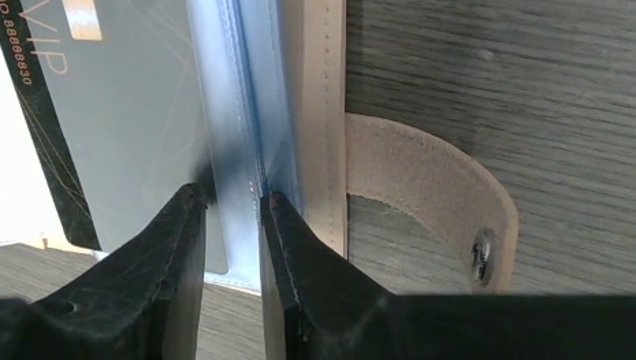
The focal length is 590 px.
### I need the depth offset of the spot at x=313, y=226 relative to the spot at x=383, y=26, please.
about 0.028 m

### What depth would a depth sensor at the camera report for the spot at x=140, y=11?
about 0.123 m

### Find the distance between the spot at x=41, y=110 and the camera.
about 0.146 m

